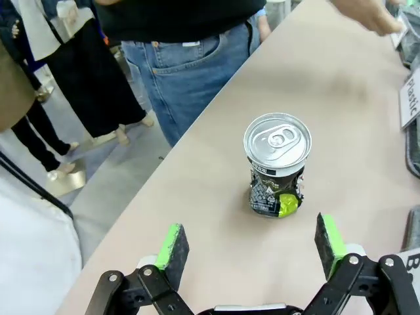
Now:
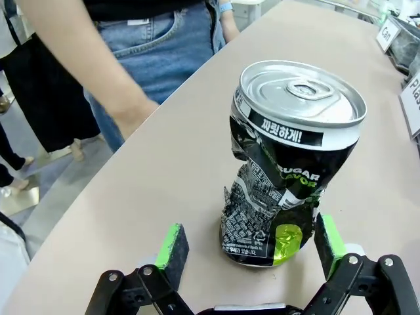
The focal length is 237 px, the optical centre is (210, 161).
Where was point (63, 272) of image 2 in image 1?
[143, 221]
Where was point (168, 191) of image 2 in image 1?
[214, 166]
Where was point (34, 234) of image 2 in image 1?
[81, 213]
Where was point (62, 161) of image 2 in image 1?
[107, 145]
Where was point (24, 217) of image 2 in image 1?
[72, 198]
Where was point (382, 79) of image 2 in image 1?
[387, 76]
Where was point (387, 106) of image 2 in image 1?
[385, 102]
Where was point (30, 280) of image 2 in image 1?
[116, 230]
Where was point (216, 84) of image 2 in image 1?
[246, 88]
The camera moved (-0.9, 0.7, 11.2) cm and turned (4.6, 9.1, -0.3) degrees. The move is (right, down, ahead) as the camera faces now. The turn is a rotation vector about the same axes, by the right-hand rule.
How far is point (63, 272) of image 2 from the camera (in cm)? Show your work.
Match in image 1: (143, 221)
Lens distortion: too large to triangulate
Depth ≈ 15.8 cm
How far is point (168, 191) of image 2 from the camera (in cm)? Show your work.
Match in image 1: (214, 166)
Lens distortion: small
Without the rotation = (214, 166) rotated by (-4.6, -9.1, 0.3) degrees = (176, 185)
Parallax in x = 176 − 168 = 8 px, too small to triangulate
Depth ≈ 20.8 cm
